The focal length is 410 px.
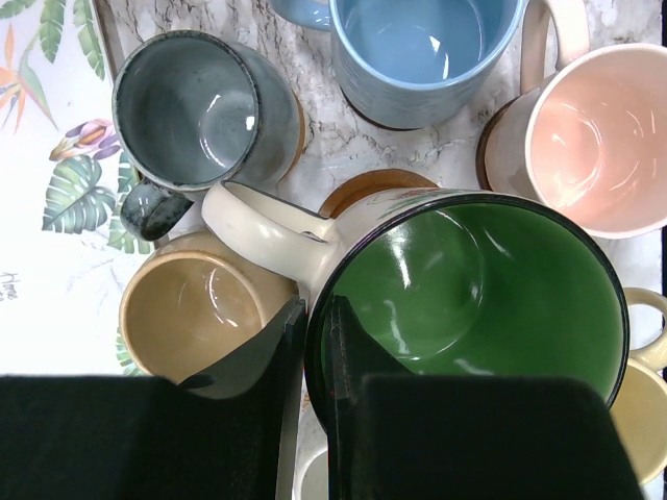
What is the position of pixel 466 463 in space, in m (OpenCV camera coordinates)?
(0.009, 0.015, 0.030)

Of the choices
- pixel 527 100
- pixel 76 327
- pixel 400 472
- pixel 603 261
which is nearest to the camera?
pixel 400 472

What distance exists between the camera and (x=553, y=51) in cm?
26.9

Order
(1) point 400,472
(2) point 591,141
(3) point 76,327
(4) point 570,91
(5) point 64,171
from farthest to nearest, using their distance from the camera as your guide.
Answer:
(3) point 76,327 → (5) point 64,171 → (2) point 591,141 → (4) point 570,91 → (1) point 400,472

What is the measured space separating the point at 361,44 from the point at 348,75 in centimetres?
6.3

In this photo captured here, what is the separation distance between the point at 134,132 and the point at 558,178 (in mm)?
261

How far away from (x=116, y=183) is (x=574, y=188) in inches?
12.90

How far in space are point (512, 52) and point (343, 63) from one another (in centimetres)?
13.1

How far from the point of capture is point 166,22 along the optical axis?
0.954 ft

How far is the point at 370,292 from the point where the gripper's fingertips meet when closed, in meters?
0.056

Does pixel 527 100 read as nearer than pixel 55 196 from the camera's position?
Yes

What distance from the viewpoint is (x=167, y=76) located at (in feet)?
0.760

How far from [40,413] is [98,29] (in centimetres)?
34.8

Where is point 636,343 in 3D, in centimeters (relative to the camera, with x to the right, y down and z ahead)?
(21.7, 6.4, 29.4)

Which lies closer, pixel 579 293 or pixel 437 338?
pixel 579 293

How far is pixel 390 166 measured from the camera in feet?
0.956

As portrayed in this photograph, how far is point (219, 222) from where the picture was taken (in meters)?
0.139

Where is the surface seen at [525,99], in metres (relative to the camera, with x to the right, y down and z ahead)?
(0.098, -0.081, 0.211)

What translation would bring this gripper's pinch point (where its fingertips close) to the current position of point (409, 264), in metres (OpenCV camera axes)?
(0.043, -0.014, 0.056)

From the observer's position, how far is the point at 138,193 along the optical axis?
0.227 meters

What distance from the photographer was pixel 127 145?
8.37 inches

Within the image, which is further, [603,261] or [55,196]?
[55,196]

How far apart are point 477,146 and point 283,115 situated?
140 millimetres

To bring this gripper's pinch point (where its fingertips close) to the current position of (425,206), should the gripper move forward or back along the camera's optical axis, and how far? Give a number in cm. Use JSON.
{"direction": "back", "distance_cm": 2.5}

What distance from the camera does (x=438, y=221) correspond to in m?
0.197

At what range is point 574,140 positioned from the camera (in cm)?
26.5

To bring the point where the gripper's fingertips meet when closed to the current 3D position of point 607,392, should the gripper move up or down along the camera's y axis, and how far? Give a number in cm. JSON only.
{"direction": "down", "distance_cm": 2.7}
